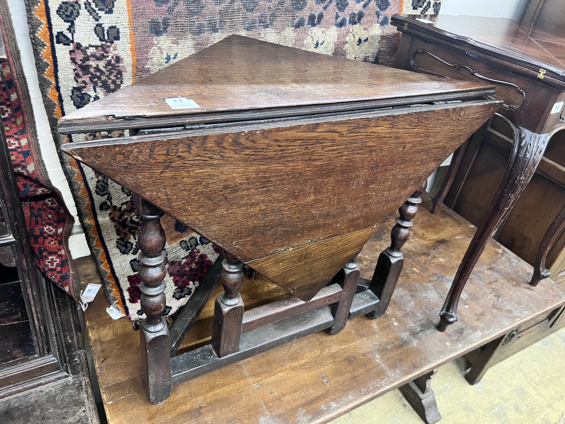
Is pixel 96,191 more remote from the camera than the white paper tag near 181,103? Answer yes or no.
Yes
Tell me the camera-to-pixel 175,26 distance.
Roughly 4.4 ft
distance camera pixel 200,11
Roughly 4.5 ft
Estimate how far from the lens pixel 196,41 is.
Roughly 4.6 ft
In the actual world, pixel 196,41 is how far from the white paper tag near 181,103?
Roughly 1.7 ft
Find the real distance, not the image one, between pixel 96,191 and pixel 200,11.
Roughly 1.7 ft
